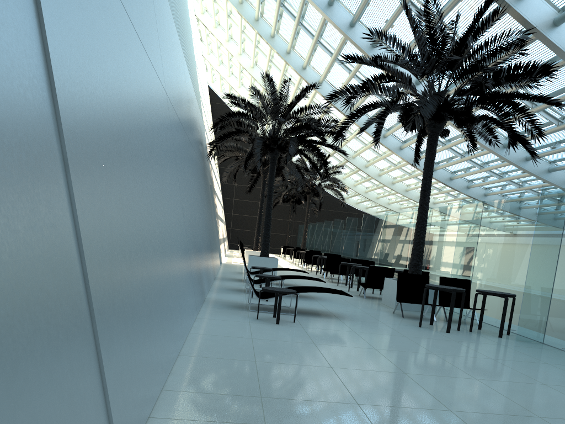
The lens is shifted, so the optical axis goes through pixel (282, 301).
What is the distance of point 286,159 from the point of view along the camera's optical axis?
14.7m

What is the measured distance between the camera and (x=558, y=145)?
15531mm

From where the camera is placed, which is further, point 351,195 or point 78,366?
point 351,195

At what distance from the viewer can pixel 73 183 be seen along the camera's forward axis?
2.31 m

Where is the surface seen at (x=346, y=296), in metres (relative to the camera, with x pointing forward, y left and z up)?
(12.63, -1.67, 0.13)

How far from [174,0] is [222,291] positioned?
7.03 meters

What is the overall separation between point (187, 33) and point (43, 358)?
1642 centimetres

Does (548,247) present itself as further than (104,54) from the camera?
Yes

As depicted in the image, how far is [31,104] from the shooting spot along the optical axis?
6.45 ft

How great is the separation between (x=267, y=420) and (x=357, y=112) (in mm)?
10022

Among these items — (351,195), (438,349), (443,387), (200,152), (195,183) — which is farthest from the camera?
(351,195)

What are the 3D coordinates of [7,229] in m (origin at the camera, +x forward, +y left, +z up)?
(1.63, 0.93, 0.24)

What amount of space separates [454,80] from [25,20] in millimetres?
10056

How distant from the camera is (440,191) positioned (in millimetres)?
26218

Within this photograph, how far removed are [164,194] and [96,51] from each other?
2.40 meters

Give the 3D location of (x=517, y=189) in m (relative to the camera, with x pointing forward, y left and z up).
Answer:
(20.54, -10.05, 4.78)

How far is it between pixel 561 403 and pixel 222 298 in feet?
21.2

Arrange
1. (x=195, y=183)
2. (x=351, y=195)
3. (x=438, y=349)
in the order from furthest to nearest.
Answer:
(x=351, y=195) > (x=195, y=183) > (x=438, y=349)

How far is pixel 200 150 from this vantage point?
14201mm

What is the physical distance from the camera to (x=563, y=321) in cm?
792

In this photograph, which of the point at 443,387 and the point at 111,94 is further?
the point at 443,387

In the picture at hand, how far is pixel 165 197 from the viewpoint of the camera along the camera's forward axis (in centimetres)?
547

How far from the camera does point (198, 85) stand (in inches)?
781
